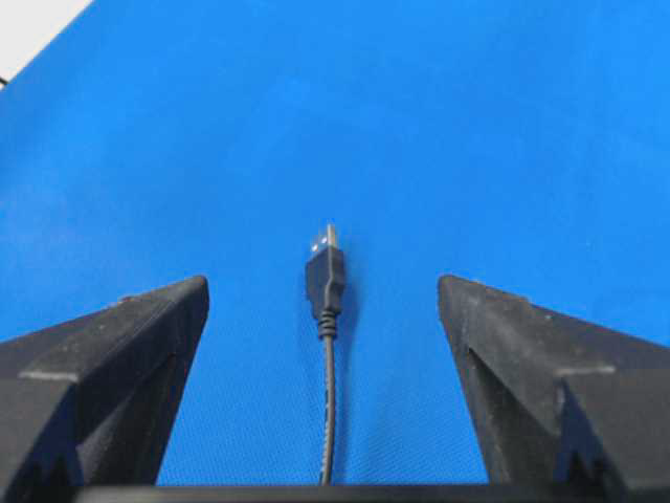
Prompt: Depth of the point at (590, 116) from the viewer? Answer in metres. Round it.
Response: ~0.35 metres

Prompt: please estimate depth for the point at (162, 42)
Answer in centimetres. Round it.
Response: ~35 centimetres

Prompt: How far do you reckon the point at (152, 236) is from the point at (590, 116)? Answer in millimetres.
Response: ~229 millimetres

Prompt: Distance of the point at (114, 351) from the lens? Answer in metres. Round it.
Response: ~0.11 metres

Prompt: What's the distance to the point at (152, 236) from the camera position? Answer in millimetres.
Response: ~276 millimetres

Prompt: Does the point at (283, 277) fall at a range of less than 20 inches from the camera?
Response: yes

